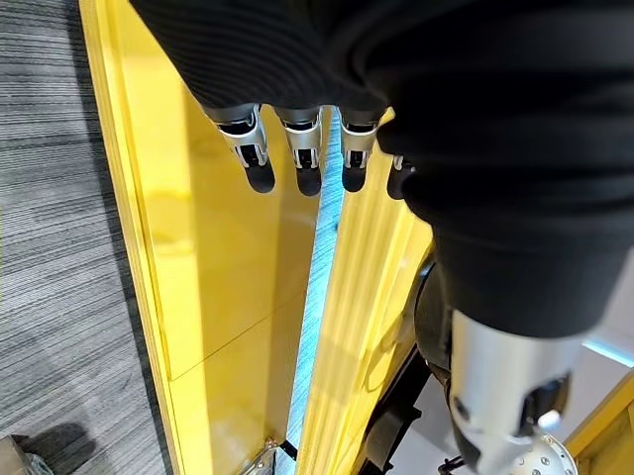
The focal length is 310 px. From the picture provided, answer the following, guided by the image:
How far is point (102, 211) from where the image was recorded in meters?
0.485

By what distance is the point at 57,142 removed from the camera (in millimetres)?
414

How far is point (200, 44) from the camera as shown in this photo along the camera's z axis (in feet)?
0.216

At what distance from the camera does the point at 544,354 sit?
0.068 meters

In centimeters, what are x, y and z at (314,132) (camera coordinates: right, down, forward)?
(-0.4, -5.5, 13.8)

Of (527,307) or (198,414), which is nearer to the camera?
(527,307)

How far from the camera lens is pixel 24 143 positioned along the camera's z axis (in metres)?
0.387

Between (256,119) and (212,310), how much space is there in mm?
481

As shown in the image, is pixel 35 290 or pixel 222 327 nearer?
pixel 35 290

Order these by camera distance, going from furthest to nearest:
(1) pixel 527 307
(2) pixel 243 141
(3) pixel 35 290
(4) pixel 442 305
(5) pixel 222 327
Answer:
(5) pixel 222 327
(3) pixel 35 290
(4) pixel 442 305
(2) pixel 243 141
(1) pixel 527 307

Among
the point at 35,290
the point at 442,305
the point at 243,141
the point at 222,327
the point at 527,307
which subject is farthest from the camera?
the point at 222,327

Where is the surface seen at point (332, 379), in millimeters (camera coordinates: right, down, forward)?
(7, 102, 255)

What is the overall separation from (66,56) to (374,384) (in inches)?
21.37

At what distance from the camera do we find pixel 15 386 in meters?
0.468

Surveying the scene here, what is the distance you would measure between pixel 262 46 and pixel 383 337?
23.3 cm

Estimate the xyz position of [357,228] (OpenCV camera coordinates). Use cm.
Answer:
(2.1, -1.7, 19.6)

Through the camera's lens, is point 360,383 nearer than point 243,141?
No

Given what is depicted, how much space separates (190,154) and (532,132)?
1.392 feet

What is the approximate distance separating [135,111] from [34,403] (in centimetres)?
50.4

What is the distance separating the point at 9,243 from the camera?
1.344 ft

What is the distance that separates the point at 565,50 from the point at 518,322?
4.8 centimetres

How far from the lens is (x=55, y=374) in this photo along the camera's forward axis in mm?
511

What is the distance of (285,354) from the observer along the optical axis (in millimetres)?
861
